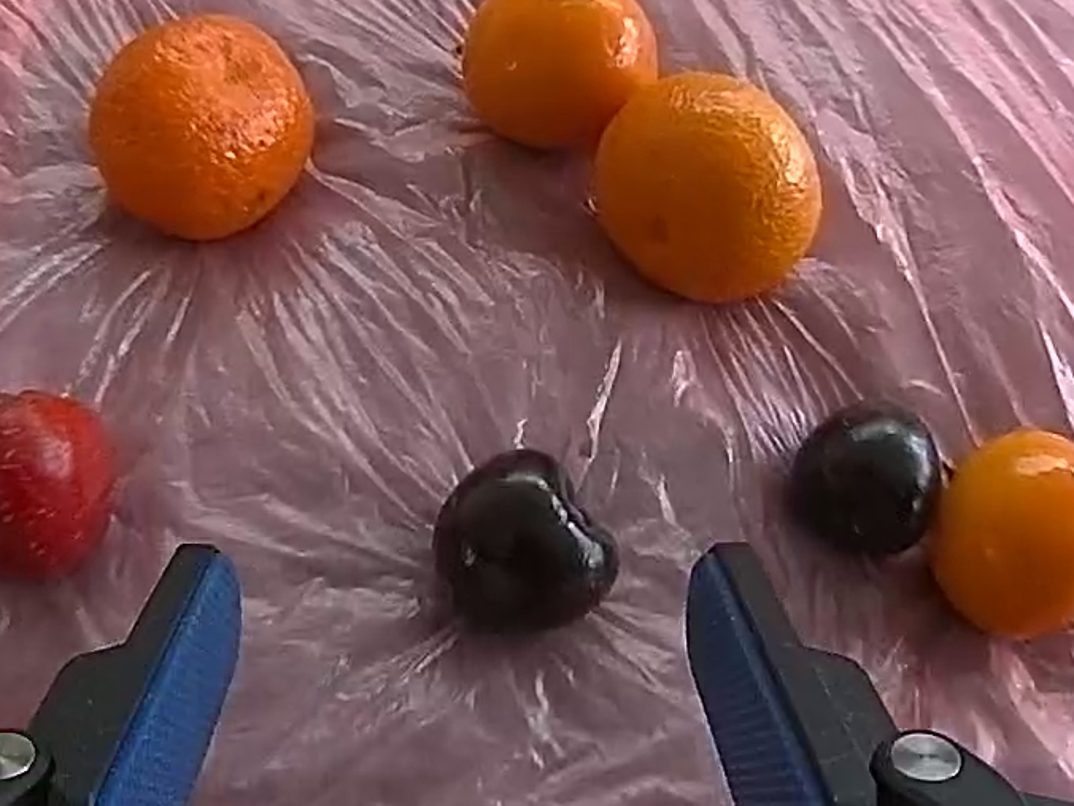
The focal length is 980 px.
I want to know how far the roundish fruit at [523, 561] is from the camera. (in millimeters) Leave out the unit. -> 143
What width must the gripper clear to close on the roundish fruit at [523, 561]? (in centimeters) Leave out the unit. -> 2.5
